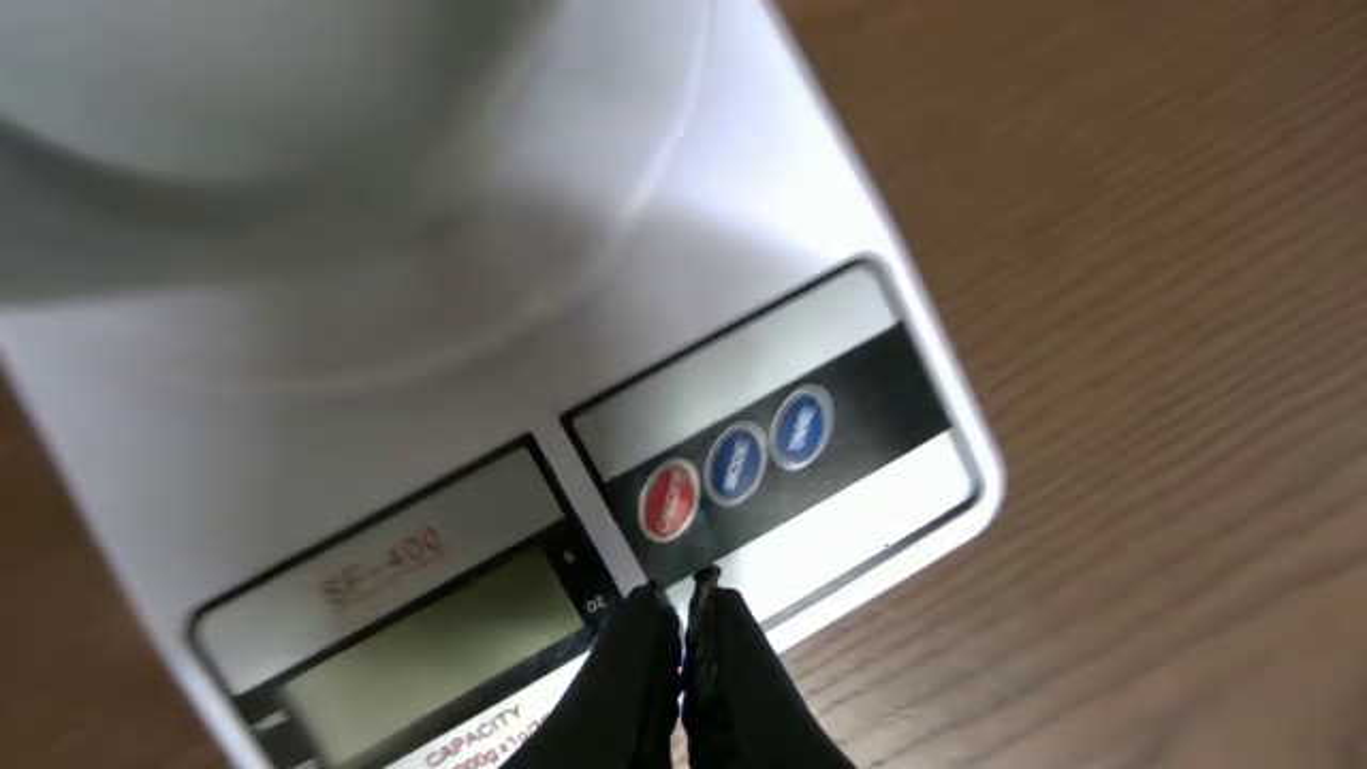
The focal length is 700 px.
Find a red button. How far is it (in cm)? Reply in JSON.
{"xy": [671, 500], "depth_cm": 13.2}
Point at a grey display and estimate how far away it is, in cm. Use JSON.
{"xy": [428, 641], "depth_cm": 12.6}
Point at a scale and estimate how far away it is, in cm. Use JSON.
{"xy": [836, 193], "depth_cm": 13.5}
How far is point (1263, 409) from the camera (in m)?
0.17
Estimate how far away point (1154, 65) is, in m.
0.17
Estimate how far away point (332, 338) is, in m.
0.12
